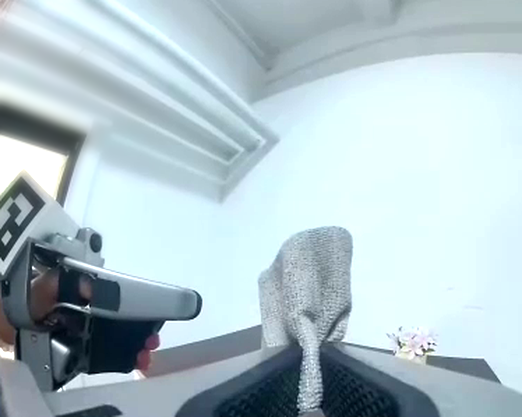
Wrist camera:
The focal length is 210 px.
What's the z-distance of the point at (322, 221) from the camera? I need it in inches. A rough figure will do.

Roughly 47 in from the viewpoint.

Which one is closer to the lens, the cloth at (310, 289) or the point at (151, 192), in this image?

The cloth at (310, 289) sits closer.

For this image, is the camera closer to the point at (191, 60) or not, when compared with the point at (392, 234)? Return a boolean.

False

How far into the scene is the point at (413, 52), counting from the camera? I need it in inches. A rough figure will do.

Roughly 46 in.

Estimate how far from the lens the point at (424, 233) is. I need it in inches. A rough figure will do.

33 in from the camera.

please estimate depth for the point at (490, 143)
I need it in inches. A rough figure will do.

Roughly 28 in from the viewpoint.

